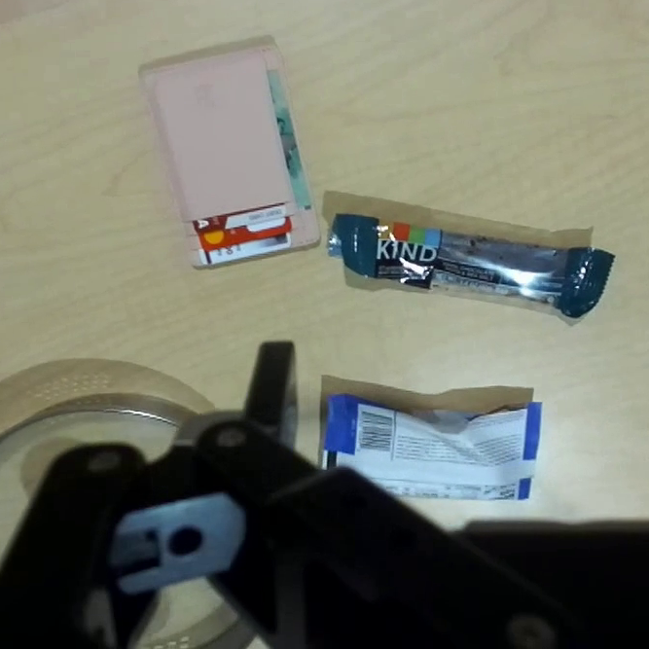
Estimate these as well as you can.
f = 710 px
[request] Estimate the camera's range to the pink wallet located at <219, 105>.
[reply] 39.4 centimetres or so.
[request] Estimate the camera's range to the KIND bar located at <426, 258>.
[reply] 41.6 centimetres or so.
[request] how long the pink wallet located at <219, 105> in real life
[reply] Roughly 11.3 centimetres at its longest.
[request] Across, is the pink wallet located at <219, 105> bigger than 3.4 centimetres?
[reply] yes
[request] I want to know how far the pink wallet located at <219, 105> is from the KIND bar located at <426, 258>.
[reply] Approximately 14.5 centimetres.
